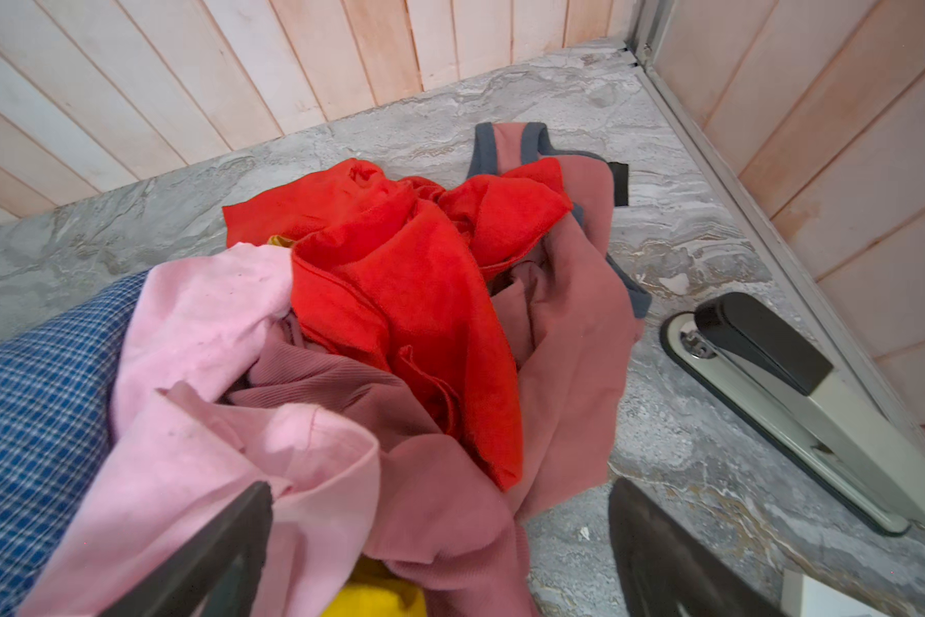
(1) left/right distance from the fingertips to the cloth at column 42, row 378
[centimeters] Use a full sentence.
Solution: Taken left-right from the claw, the cloth at column 42, row 378 is located 22.5 centimeters left.
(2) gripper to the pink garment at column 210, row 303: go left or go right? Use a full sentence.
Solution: The pink garment at column 210, row 303 is positioned to the gripper's left.
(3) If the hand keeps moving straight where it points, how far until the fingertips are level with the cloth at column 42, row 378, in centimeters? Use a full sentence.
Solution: Projected onto the approach axis, the distance from the fingertips to the cloth at column 42, row 378 comes to 9.9 centimeters.
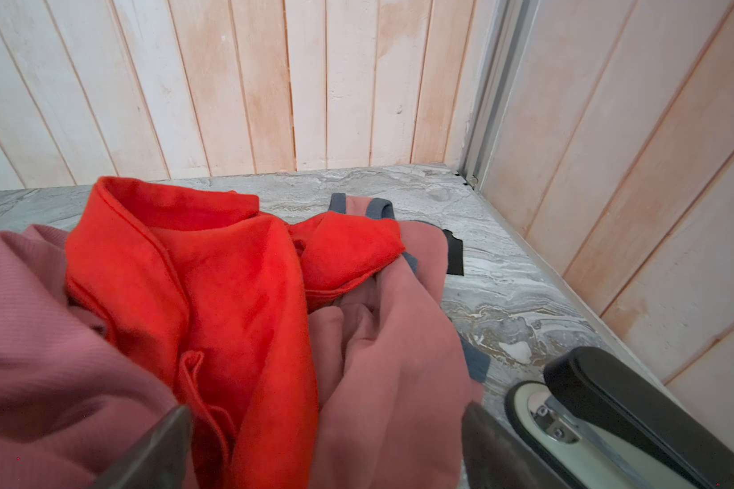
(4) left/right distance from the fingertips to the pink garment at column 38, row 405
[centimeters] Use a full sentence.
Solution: Taken left-right from the claw, the pink garment at column 38, row 405 is located 9.0 centimeters left.
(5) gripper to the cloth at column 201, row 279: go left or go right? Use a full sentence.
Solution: The cloth at column 201, row 279 is positioned to the gripper's left.
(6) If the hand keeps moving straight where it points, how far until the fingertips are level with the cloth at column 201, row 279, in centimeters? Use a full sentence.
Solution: Projected onto the approach axis, the distance from the fingertips to the cloth at column 201, row 279 comes to 7.2 centimeters.
